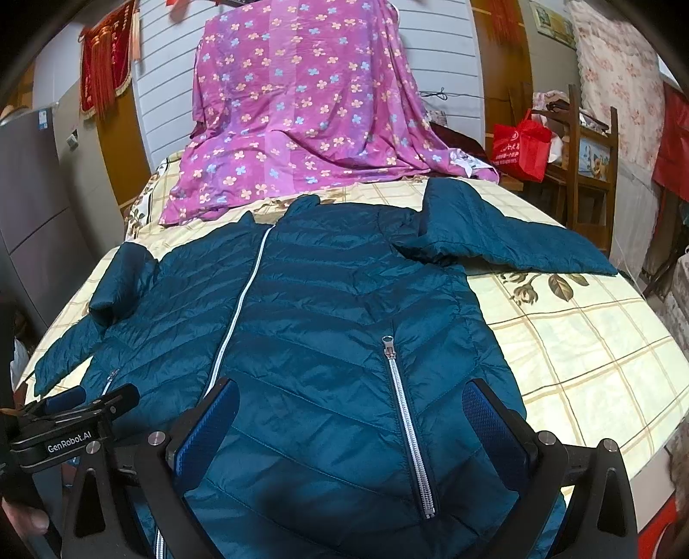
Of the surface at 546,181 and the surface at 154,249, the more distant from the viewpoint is the surface at 546,181.
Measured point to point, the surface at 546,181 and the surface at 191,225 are 1.399 metres apart.
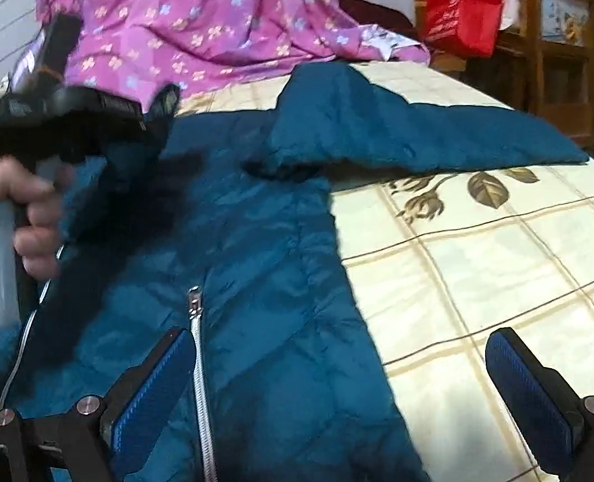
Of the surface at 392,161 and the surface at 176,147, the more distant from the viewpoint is the surface at 176,147.
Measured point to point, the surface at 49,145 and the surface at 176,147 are 0.282 metres apart.
